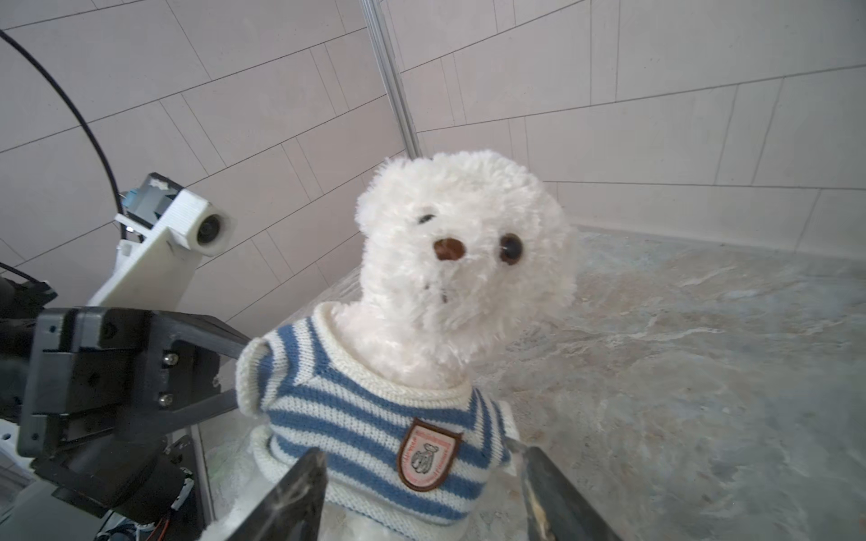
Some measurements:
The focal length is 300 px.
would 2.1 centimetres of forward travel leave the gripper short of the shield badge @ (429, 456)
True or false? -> True
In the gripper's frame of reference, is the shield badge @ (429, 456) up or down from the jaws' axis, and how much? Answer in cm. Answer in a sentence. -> In the tool frame, the vertical correction needed to align with the shield badge @ (429, 456) is 5.4 centimetres down.
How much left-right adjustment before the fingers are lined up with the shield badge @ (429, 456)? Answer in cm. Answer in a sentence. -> The TCP must translate sideways to align with the shield badge @ (429, 456), by 0.8 centimetres to the right.
